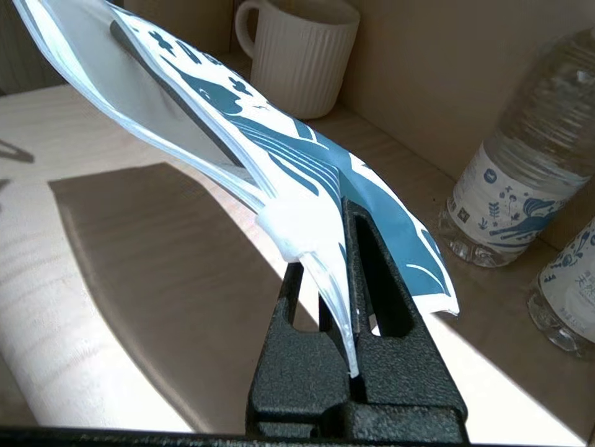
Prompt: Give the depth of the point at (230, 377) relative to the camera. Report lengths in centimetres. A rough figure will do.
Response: 22 cm

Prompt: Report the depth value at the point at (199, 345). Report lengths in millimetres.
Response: 225 mm

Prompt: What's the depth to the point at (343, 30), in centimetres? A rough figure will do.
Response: 35 cm

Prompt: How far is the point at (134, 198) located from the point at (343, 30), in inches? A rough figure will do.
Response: 9 in

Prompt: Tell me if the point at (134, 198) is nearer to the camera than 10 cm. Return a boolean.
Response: False

